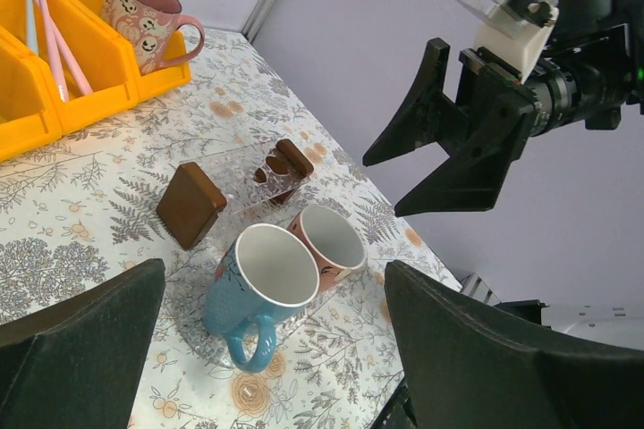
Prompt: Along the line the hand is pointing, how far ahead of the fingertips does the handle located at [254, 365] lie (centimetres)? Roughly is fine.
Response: About 2 cm

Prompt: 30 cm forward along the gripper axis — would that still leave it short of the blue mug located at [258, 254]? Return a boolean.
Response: False

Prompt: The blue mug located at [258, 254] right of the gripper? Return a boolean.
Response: False

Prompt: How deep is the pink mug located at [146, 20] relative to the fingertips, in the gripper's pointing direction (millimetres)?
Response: About 389 mm

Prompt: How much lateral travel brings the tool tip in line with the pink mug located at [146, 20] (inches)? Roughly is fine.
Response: 6 in left

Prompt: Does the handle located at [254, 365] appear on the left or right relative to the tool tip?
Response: Left

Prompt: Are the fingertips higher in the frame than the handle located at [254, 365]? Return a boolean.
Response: True

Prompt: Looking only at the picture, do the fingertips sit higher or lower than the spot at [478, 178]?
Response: Lower

